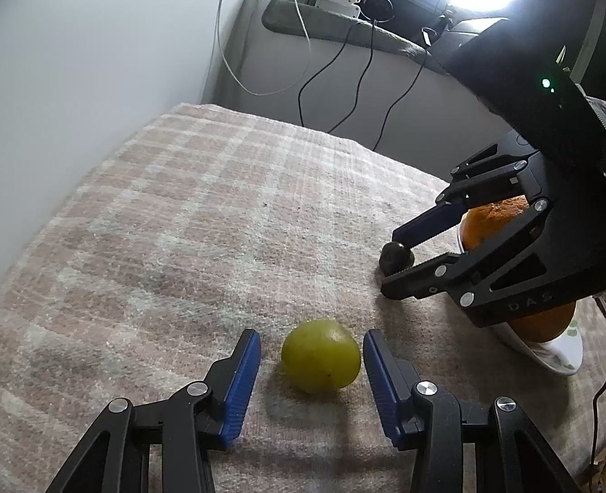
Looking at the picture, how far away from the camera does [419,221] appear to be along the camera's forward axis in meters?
0.17

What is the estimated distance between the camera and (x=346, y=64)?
0.47 meters

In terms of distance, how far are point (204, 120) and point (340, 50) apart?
1.137ft

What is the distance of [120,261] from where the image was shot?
0.13 m

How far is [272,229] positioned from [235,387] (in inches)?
4.66

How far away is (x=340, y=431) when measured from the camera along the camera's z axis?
99 mm

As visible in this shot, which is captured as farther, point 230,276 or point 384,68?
point 384,68

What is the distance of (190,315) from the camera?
122 mm

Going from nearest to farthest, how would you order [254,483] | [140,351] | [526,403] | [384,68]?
[254,483] → [140,351] → [526,403] → [384,68]

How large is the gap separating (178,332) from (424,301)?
0.15 m

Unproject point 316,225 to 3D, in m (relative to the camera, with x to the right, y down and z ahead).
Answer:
(0.010, -0.015, 0.199)

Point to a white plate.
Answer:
[556, 357]

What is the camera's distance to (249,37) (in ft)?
1.49

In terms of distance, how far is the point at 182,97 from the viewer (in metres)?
0.36

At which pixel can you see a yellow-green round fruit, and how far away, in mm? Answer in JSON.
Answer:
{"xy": [320, 355], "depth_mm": 100}

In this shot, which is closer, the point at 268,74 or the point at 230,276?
the point at 230,276

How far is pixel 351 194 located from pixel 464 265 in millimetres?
150

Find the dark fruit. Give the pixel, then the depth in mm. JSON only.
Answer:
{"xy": [395, 253], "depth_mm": 178}

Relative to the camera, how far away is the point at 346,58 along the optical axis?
0.47 metres

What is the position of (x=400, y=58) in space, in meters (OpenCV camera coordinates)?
(0.197, -0.398, 0.457)
